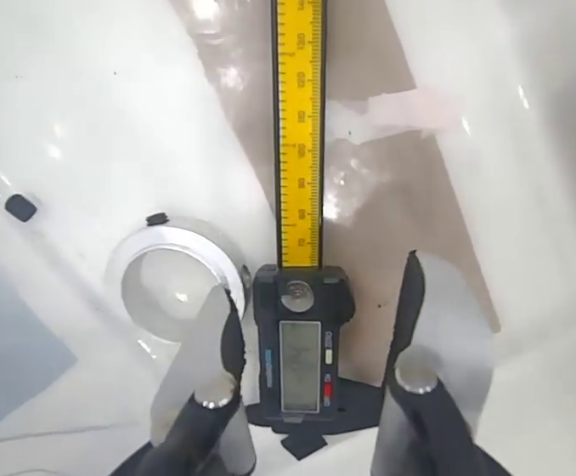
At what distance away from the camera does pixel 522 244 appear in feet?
0.47

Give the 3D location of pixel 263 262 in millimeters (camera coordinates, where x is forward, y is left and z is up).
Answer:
(149, 8, -9)

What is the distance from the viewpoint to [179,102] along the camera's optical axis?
0.14 metres

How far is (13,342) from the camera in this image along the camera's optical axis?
16.7cm

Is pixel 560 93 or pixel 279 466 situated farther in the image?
pixel 279 466

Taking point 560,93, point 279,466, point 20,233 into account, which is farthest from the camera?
point 279,466

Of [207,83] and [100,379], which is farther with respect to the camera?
[100,379]

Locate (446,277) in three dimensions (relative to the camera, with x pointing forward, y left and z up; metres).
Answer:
(0.105, -0.042, -0.010)

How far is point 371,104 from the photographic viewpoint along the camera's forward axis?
5.24 inches

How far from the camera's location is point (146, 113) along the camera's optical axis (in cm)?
13.8

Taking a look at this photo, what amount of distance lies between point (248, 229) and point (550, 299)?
4.62 inches

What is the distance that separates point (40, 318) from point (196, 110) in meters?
0.10

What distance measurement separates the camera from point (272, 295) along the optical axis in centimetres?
13.7

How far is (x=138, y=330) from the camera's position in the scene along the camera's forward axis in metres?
0.16

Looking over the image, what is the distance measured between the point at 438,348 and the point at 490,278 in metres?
0.07

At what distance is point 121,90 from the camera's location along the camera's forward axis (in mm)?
137

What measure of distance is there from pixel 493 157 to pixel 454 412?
9.3 cm

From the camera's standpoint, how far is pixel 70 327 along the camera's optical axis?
0.534ft

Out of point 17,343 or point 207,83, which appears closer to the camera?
point 207,83

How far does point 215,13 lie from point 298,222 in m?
0.07

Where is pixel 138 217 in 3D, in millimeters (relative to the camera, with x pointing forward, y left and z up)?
(148, 52, 7)

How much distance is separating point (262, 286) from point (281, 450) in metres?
0.09

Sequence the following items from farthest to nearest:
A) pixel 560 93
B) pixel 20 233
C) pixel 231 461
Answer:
pixel 20 233 > pixel 560 93 > pixel 231 461
